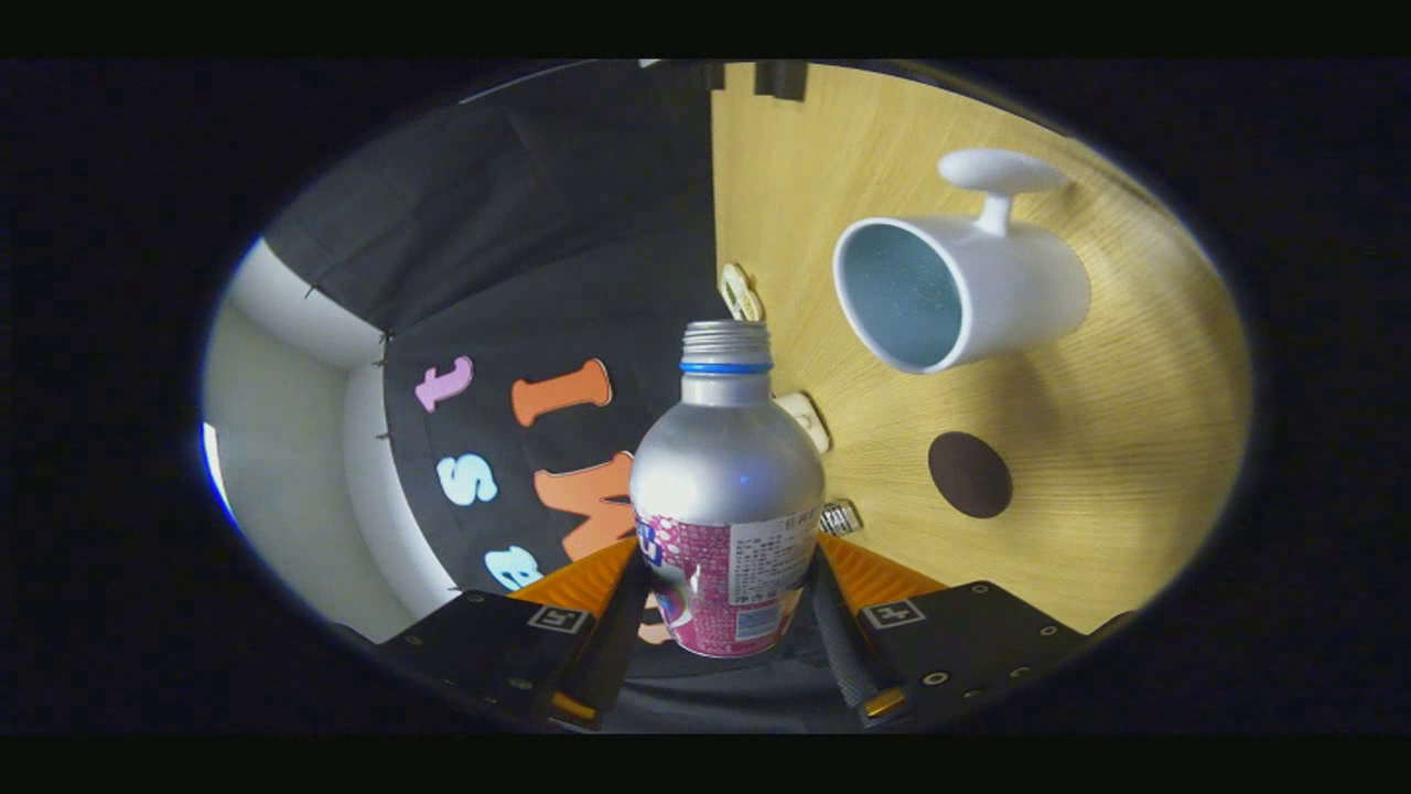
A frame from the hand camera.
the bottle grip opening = 5.8cm.
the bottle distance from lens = 9.3cm.
